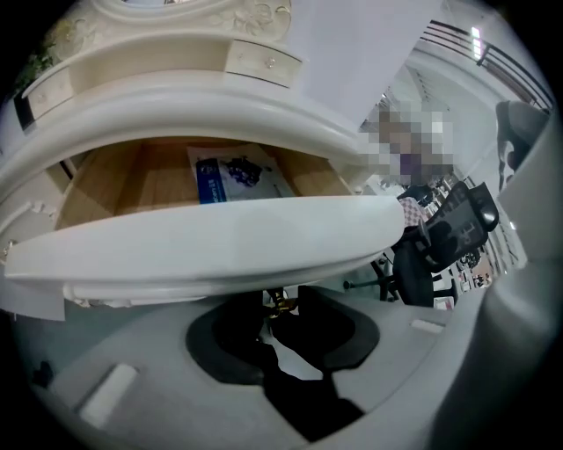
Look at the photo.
The spot at pixel (353, 287) has a depth from the camera of 98.8 centimeters.
